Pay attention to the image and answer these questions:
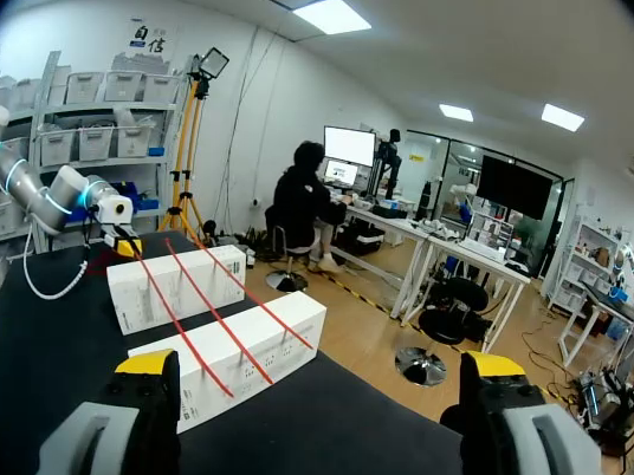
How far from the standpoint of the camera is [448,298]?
2275 millimetres

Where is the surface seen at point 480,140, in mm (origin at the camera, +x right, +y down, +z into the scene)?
(3795, -2324, 4577)

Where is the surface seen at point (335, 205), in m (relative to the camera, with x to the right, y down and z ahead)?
(0.143, -0.256, 1.945)

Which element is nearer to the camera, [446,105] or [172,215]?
[172,215]

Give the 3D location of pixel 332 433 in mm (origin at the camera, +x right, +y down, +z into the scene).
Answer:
(20, 262, 259)

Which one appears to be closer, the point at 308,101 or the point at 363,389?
the point at 363,389

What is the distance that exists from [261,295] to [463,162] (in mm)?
5292

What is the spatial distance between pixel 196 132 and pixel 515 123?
449.3 centimetres

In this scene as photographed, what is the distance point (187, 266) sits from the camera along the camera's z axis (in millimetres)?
398

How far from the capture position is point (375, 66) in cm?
294.8

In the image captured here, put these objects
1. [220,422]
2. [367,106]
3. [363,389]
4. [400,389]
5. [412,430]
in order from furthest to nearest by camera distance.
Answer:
[367,106] → [400,389] → [363,389] → [412,430] → [220,422]

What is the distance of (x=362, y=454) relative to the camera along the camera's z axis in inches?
8.96

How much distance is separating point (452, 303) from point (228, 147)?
2914 millimetres

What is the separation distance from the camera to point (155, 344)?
0.220 metres

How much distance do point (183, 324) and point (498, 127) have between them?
16.871 ft

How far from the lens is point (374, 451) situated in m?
0.232

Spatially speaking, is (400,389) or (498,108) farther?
(498,108)

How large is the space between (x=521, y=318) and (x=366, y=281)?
2068 mm

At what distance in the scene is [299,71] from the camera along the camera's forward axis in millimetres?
2816

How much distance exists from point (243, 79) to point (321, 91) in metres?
1.336

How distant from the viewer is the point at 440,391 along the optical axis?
3.853ft

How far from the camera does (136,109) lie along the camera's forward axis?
1.363m

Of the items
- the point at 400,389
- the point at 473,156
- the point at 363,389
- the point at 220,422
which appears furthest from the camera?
the point at 473,156
